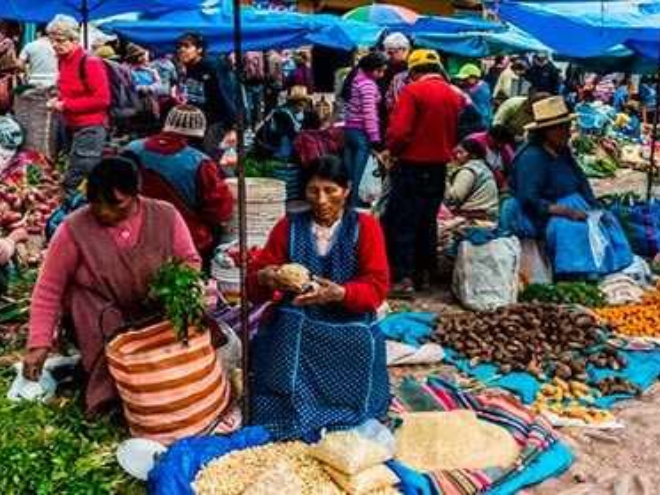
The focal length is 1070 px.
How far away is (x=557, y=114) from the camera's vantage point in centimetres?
694

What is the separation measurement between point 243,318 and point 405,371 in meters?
1.74

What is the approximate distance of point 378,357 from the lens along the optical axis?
418 centimetres

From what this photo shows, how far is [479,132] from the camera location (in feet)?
35.3

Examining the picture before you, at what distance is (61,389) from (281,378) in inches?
36.0

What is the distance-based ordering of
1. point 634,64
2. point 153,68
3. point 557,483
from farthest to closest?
1. point 153,68
2. point 634,64
3. point 557,483

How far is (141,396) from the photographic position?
3.86 m

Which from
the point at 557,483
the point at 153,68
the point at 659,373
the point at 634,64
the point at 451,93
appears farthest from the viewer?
the point at 153,68

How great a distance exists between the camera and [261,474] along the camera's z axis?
3604 mm

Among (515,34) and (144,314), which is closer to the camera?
(144,314)

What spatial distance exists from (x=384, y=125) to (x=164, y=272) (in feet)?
21.7

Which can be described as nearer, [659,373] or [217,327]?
[217,327]

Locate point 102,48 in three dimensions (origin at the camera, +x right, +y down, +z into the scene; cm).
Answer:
(-257, -225, 1216)

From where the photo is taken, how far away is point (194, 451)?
12.1 feet

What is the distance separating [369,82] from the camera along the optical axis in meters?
8.92

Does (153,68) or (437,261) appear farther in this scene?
(153,68)

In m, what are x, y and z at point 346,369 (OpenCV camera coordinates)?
(0.07, 0.47, 4.10)

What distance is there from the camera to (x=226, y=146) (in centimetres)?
1094

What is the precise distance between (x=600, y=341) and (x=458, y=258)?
1.40m

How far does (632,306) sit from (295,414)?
128 inches

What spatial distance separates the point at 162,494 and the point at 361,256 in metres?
1.22

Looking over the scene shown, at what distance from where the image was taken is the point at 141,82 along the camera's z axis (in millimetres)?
12390

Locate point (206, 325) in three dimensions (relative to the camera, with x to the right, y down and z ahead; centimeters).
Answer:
(-47, 30, 413)
